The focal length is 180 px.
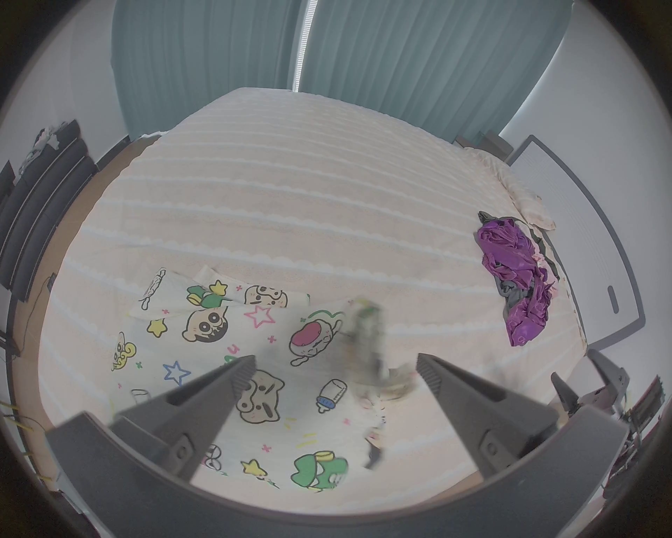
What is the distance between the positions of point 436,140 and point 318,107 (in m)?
0.710

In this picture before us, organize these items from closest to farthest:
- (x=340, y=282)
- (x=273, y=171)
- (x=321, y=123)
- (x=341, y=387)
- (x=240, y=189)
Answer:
(x=341, y=387), (x=340, y=282), (x=240, y=189), (x=273, y=171), (x=321, y=123)

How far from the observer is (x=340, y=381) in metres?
0.158

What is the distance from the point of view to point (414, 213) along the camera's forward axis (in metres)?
0.381

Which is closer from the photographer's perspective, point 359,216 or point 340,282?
point 340,282

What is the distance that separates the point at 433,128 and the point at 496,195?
0.969 m

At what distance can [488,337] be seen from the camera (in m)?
0.270

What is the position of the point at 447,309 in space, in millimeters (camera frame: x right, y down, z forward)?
(192, 68, 276)

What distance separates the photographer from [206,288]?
0.643 feet

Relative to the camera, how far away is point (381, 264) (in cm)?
28.4

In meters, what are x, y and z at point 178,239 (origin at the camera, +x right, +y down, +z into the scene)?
(-0.234, -0.045, 0.219)

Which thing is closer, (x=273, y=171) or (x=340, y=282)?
(x=340, y=282)

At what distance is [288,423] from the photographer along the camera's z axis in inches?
5.02

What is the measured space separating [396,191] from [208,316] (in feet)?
1.437

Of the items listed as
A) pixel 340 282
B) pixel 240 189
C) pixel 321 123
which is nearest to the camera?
pixel 340 282

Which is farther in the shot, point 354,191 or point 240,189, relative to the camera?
point 354,191

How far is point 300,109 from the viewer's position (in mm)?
572

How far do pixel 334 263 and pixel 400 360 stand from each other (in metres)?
0.162

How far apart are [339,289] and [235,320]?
13.7 cm

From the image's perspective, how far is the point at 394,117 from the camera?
1.128 metres

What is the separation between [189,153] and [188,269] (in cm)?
33.6

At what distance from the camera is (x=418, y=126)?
117.9cm

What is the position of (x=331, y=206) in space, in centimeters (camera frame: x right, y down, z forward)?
(-0.6, -11.5, 32.1)
